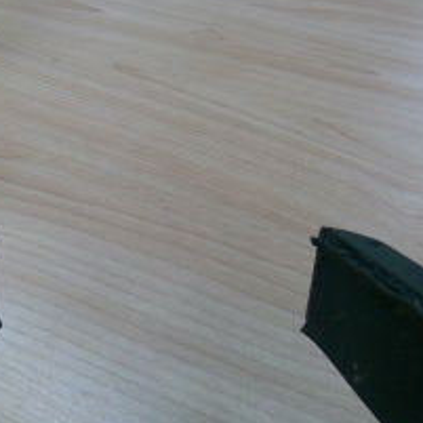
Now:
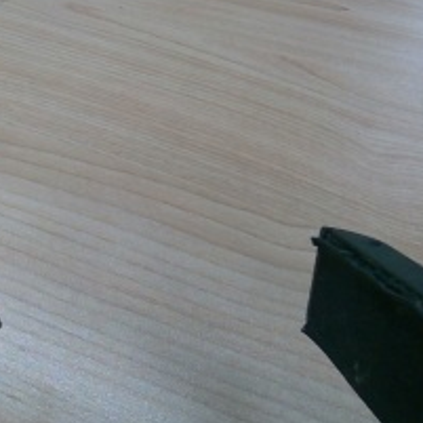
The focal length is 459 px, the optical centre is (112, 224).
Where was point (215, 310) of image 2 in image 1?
[261, 363]
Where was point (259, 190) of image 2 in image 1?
[299, 248]
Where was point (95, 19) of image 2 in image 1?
[141, 80]
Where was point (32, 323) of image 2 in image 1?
[93, 369]
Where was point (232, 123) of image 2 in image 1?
[271, 182]
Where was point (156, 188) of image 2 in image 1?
[203, 244]
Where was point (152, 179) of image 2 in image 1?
[199, 236]
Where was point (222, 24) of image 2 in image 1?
[259, 86]
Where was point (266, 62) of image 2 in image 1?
[301, 123]
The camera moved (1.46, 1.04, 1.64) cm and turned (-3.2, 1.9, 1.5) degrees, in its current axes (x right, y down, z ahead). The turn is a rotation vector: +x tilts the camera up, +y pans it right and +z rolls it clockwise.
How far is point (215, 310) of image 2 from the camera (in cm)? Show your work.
Match in image 1: (261, 363)
Lens distortion: small
Corrected for the turn = (261, 363) rotated by (3.2, -1.9, -1.5) degrees = (245, 331)
Parallax in x = 245 - 215 = 30 px
Pixels from centre = 245 - 112 = 133 px
Depth = (focal length * move right - pixels from centre * move ahead) / parallax = (459 * 1.46 - 133 * 1.64) / 30 = (670.14 - 218.12) / 30 = 452.02 / 30 = 15.1 cm
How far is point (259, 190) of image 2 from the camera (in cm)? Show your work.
Match in image 1: (299, 248)
Lens distortion: small
Corrected for the turn = (299, 248) rotated by (3.2, -1.9, -1.5) degrees = (282, 218)
Parallax in y = 218 - 190 = 28 px
Pixels from centre = 218 - 224 = -6 px
Depth = (focal length * move down - pixels from centre * move ahead) / parallax = (459 * 1.04 - (-6) * 1.64) / 28 = (477.36 - (-9.84)) / 28 = 487.2 / 28 = 17.4 cm
